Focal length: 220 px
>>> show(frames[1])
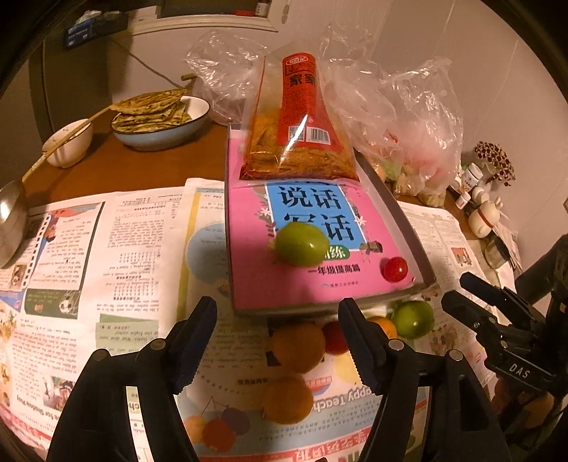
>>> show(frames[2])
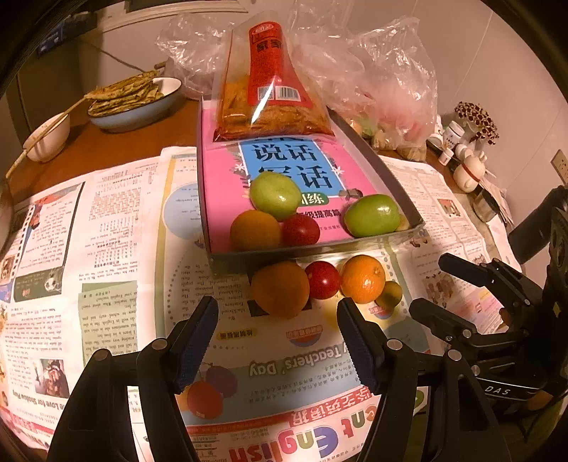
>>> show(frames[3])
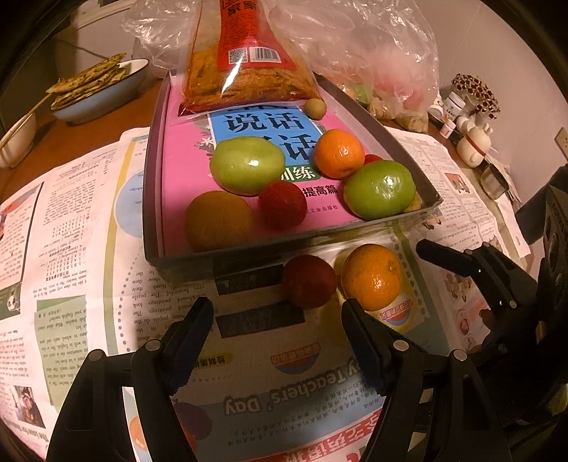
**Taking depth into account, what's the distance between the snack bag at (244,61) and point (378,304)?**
0.258 meters.

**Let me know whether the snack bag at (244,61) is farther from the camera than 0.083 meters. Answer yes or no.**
Yes.

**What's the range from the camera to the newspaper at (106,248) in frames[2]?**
0.159 meters.

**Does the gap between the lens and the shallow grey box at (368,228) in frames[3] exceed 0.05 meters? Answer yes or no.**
Yes.

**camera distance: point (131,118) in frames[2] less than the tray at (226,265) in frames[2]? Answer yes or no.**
No.

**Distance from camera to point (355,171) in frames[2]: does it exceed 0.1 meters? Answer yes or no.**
Yes.

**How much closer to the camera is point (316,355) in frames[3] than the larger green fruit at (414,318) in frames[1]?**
0.060 meters.

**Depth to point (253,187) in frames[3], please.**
0.131 meters.

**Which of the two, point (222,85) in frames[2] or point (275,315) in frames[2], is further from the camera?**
Point (222,85) in frames[2].

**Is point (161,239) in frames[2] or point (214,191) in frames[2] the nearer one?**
Point (161,239) in frames[2].

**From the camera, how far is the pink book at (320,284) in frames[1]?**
0.205 meters.

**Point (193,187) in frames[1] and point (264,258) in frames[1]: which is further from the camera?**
Point (193,187) in frames[1].

